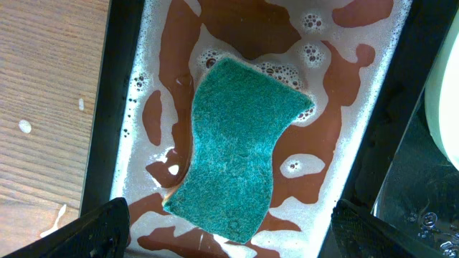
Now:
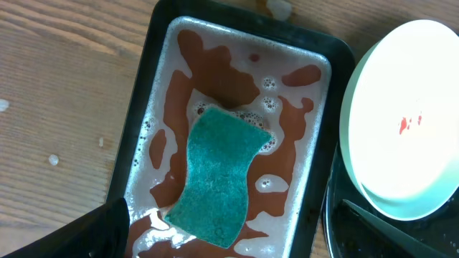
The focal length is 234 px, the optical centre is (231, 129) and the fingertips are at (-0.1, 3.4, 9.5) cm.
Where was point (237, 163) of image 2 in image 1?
[260, 138]
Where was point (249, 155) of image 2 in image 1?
[279, 128]
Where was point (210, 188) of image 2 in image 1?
[223, 171]
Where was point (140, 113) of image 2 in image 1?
[126, 66]
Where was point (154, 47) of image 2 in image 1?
out of view
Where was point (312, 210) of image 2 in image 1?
[358, 201]
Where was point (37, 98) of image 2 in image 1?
out of view
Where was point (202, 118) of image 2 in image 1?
[212, 74]
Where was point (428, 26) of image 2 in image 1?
out of view
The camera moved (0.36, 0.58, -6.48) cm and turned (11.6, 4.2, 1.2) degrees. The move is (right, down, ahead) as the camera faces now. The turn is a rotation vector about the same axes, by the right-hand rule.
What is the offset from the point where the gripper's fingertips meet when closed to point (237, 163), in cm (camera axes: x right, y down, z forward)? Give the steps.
In image 1: (260, 138)
Lens distortion: small
Corrected for the turn = (260, 138) rotated by (-11.6, -4.2, -1.2) degrees = (244, 186)
Parallax in y = 186 − 163 = 23 px
Pixels from centre = 186 − 129 = 57 px
Depth = (focal length × move down − pixels from centre × move ahead) ÷ parallax = (234 × 0.58 − 57 × (-6.48)) ÷ 23 = (135.72 − (-369.36)) ÷ 23 = 505.08 ÷ 23 = 22.0 cm
Right of the camera = (x − centre x) × depth ÷ focal length = (237 − 231) × 22.0 ÷ 234 = 0.6 cm
Down from the camera = (y − centre y) × depth ÷ focal length = (163 − 129) × 22.0 ÷ 234 = 3.2 cm
Offset = (right, down, depth) − fingertips = (0.6, 3.2, 22.0) − (-0.1, 3.4, 9.5) = (0.7, -0.2, 12.5) cm
If I closed now, would that point be between the fingertips? no
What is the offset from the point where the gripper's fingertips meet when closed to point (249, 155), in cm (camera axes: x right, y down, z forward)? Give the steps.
In image 1: (279, 128)
Lens distortion: small
Corrected for the turn = (279, 128) rotated by (-11.6, -4.2, -1.2) degrees = (263, 175)
Parallax in y = 175 − 155 = 20 px
Pixels from centre = 175 − 129 = 46 px
Depth = (focal length × move down − pixels from centre × move ahead) ÷ parallax = (234 × 0.58 − 46 × (-6.48)) ÷ 20 = (135.72 − (-298.08)) ÷ 20 = 433.8 ÷ 20 = 21.7 cm
Right of the camera = (x − centre x) × depth ÷ focal length = (249 − 231) × 21.7 ÷ 234 = 1.7 cm
Down from the camera = (y − centre y) × depth ÷ focal length = (155 − 129) × 21.7 ÷ 234 = 2.4 cm
Offset = (right, down, depth) − fingertips = (1.7, 2.4, 21.7) − (-0.1, 3.4, 9.5) = (1.8, -1.0, 12.2) cm
If I closed now, would that point be between the fingertips? no
